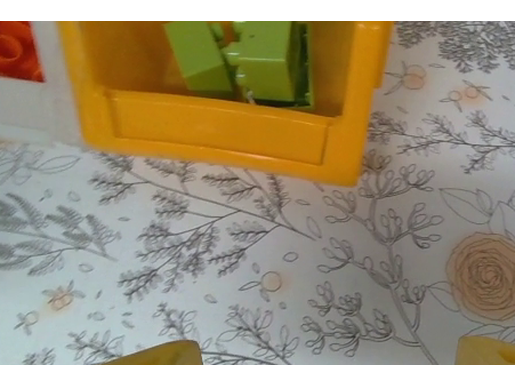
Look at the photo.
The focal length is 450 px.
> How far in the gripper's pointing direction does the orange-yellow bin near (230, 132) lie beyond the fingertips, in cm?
10.2 centimetres
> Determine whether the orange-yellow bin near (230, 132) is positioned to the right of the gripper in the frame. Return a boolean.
False
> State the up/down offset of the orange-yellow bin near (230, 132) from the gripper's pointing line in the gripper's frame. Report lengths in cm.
Up 1.7 centimetres
